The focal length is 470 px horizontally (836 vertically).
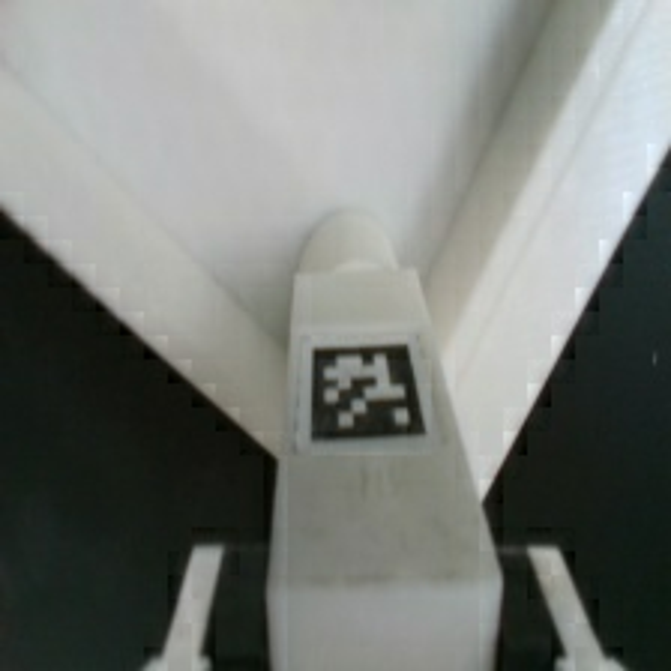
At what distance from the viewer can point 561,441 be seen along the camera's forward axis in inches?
6.73

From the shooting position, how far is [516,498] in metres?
0.176

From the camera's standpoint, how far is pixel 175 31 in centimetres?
12.9

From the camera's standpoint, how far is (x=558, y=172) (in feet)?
0.395

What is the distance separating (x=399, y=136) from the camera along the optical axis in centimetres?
14.0

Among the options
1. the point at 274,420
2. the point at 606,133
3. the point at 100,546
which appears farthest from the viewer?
the point at 100,546

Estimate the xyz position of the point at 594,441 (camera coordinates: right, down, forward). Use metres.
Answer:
(0.092, 0.023, 0.172)

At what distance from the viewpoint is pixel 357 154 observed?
140 millimetres

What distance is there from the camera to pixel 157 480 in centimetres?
16.3

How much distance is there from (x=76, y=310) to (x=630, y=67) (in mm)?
159

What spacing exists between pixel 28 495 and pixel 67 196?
68 millimetres

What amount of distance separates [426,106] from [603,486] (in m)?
0.108

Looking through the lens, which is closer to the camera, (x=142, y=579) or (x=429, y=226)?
(x=429, y=226)

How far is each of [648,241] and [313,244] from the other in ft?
0.358

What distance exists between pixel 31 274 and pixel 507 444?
14.5cm

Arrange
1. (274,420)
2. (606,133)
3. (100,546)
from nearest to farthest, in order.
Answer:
(606,133), (274,420), (100,546)

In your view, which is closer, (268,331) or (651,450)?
(268,331)

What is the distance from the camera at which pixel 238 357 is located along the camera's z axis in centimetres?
14.0

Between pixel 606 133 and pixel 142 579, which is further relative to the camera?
pixel 142 579

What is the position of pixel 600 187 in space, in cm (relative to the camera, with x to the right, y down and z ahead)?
(6.7, -2.1, 12.2)

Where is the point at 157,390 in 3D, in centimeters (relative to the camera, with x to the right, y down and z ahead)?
(-6.0, 1.1, 15.5)

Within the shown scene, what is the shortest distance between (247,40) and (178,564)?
10.7 cm

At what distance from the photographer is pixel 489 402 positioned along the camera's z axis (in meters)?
0.135
